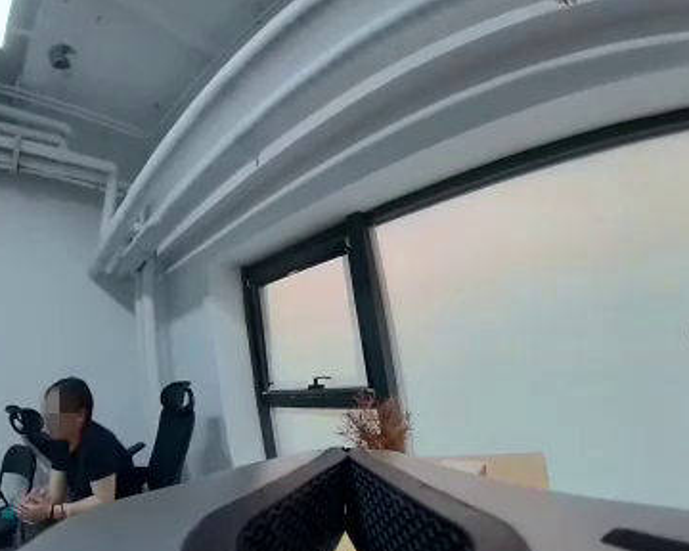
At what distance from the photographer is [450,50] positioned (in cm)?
81.7

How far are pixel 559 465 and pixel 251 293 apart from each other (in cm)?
188.4

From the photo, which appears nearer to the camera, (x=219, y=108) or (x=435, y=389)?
(x=219, y=108)

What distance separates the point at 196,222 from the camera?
163.9cm

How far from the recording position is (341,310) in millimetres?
1488

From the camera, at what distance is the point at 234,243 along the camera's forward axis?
154.9 cm

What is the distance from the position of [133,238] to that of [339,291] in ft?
4.903

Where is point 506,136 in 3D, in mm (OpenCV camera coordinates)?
(568, -503, 916)

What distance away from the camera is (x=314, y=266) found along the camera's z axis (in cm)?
160.9

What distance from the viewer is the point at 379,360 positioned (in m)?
1.251

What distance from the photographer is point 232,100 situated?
0.845 metres

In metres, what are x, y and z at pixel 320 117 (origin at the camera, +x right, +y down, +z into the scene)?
(-0.093, -0.630, 1.090)

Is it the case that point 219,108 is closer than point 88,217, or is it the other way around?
point 219,108

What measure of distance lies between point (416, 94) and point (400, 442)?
120.4 centimetres

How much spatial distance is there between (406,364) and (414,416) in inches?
9.87

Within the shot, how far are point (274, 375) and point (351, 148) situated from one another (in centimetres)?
139.3

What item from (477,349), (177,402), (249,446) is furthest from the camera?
(249,446)

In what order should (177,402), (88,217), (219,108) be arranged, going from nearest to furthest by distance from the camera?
(219,108) < (177,402) < (88,217)

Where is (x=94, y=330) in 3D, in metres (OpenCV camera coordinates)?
(-1.975, 0.384, 1.837)

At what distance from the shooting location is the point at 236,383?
1.625 meters

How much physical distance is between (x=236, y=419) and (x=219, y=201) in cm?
127.1

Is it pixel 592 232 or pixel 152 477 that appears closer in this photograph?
pixel 592 232

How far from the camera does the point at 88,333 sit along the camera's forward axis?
1.794 m
